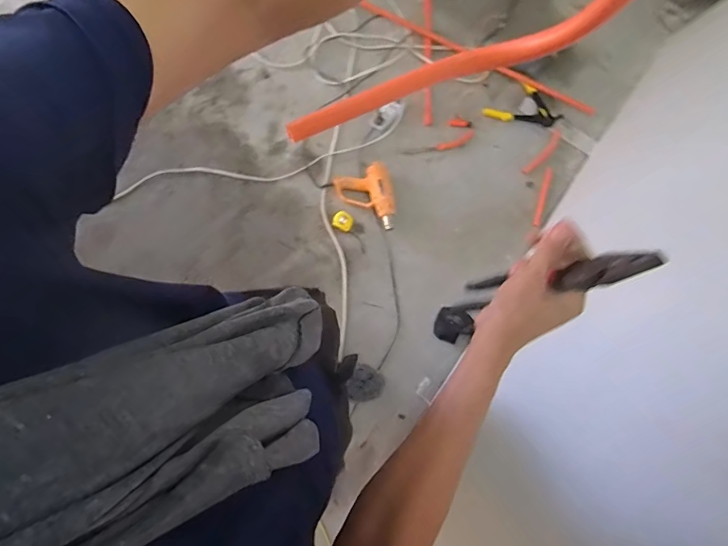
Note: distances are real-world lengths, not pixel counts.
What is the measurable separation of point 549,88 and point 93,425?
6.219ft

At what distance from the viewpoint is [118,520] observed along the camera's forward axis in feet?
0.57

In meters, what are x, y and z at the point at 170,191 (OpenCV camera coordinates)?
(-0.724, -0.304, 1.649)

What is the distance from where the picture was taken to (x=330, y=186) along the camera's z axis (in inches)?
64.39

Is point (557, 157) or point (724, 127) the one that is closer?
point (724, 127)

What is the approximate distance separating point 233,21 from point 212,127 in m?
1.60

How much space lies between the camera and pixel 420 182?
5.397 feet

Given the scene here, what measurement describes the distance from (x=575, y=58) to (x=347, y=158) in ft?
3.15

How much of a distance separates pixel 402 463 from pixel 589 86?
1.74m

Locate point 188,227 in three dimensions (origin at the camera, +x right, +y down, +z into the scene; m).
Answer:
(-0.649, -0.169, 1.630)

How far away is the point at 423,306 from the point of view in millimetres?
1546

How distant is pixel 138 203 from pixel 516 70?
1.52 meters

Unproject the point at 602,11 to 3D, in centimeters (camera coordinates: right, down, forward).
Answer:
(18.7, -20.5, 34.5)

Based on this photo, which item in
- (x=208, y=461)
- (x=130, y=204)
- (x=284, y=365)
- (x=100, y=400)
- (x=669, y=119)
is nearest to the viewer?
(x=100, y=400)

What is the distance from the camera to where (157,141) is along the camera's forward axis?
5.427 feet

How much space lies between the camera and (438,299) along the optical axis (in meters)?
1.53

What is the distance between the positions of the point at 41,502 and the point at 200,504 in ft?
0.26

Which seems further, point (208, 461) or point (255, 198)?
point (255, 198)

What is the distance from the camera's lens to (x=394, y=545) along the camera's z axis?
0.40 meters

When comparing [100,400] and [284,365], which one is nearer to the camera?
[100,400]

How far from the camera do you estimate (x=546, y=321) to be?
0.42 metres

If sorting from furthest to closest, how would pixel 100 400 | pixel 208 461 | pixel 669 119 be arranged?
pixel 669 119, pixel 208 461, pixel 100 400

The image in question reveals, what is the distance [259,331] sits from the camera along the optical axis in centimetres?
34.6
